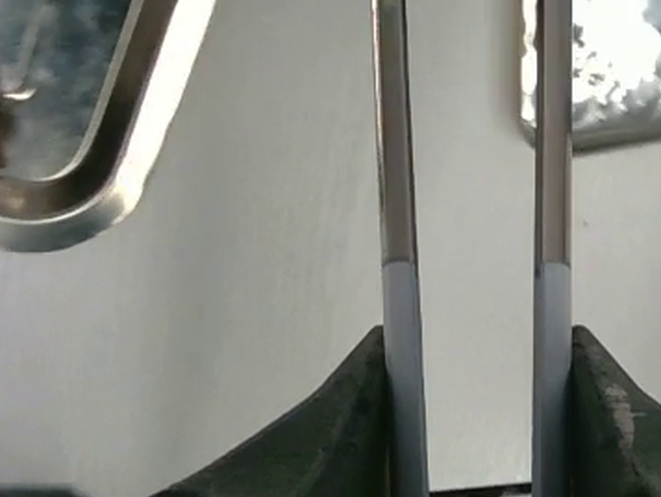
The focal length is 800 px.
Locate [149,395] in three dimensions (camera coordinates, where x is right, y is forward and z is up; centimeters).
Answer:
(-6.7, 33.0, -5.7)

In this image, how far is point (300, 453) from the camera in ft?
0.290

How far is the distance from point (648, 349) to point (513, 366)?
0.078 metres

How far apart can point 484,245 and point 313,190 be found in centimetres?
7.9

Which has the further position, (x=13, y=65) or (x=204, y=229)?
(x=204, y=229)

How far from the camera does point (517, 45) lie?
0.302m

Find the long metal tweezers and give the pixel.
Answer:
(391, 63)

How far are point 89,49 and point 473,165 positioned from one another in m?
0.144

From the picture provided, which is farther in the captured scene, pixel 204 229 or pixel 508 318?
pixel 508 318

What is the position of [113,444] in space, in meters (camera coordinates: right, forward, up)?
(-0.081, 0.336, -0.076)

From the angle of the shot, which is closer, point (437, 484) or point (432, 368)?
point (432, 368)

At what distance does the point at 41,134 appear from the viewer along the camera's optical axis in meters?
0.279

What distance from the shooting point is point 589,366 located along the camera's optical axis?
0.109 m

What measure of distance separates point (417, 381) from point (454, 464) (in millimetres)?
281

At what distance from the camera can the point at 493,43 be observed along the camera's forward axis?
0.300m

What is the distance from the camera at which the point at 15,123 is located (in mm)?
276

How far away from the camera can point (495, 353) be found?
14.30 inches

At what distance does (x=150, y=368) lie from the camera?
0.325m
